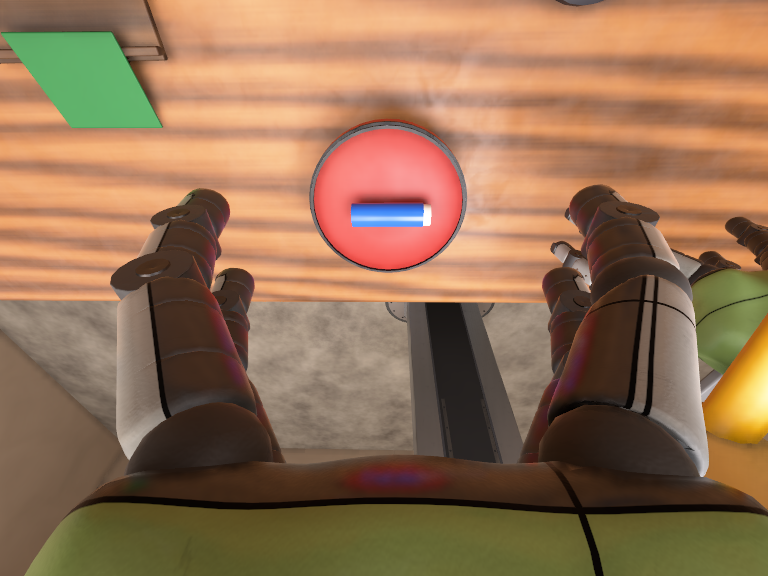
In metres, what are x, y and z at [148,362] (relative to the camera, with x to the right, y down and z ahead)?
(-0.039, 0.012, 0.052)

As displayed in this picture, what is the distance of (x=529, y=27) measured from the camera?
30.8 centimetres

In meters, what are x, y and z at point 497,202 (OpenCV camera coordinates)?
(0.151, -0.114, 0.418)

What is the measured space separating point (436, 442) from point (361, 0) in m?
0.856

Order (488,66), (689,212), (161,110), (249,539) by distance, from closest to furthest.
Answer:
(249,539)
(488,66)
(161,110)
(689,212)

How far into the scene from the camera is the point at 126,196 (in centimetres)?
42.6

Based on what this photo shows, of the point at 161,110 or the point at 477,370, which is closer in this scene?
the point at 161,110

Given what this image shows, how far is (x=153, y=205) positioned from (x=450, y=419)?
0.806 m

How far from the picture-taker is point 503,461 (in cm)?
77.0

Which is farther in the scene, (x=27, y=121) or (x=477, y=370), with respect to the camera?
(x=477, y=370)

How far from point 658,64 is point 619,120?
5.4 centimetres

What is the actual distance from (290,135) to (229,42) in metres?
0.099

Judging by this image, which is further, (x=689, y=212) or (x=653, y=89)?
(x=689, y=212)

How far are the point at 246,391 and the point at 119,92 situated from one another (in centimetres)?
45.3

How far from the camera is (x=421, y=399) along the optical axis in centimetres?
90.8

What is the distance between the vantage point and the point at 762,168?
0.383 m

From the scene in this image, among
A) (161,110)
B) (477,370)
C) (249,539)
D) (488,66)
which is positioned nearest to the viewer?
(249,539)

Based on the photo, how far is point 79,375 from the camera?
6.927 feet

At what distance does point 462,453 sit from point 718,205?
685mm

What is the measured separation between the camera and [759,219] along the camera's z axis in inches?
16.68

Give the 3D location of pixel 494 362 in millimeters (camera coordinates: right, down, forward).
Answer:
(354, 239, 1009)

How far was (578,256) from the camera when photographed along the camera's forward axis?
0.938ft

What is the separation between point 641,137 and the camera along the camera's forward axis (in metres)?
0.366
